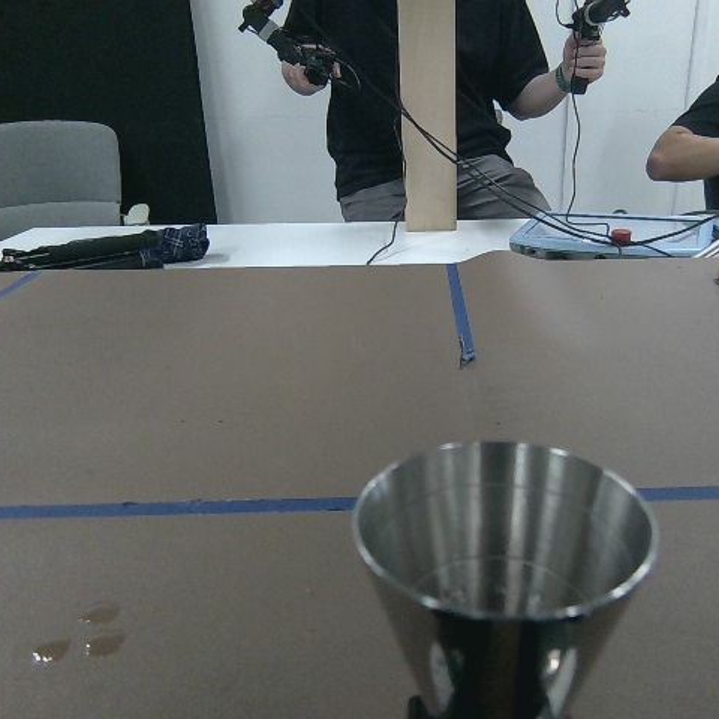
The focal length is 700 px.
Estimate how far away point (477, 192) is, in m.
1.521
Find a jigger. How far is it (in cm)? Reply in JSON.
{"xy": [505, 553], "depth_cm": 15.2}
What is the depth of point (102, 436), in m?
0.379
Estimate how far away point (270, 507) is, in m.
0.317
